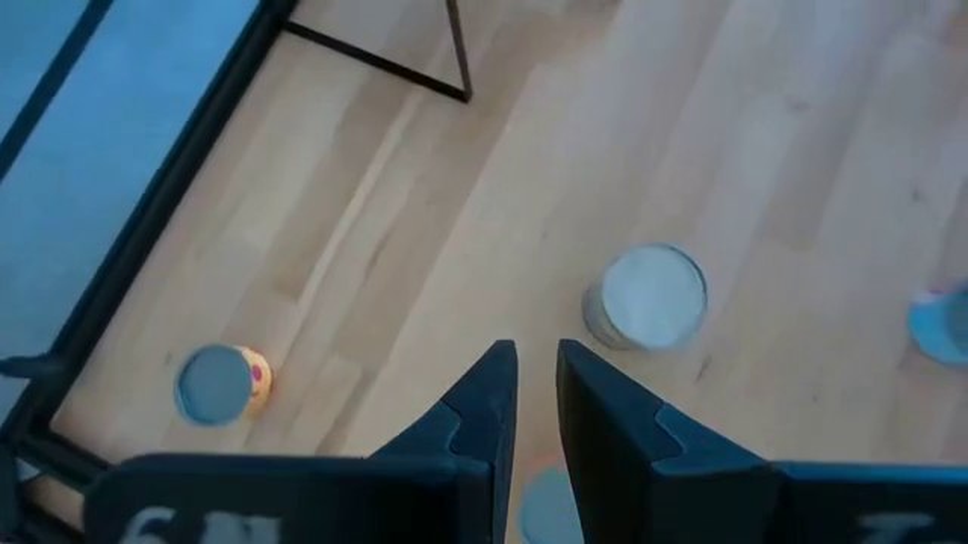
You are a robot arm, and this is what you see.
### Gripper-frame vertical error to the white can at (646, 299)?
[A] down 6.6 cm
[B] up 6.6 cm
A

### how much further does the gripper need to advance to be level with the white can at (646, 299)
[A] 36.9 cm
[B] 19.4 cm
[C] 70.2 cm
B

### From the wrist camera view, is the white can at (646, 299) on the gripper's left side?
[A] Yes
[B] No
B

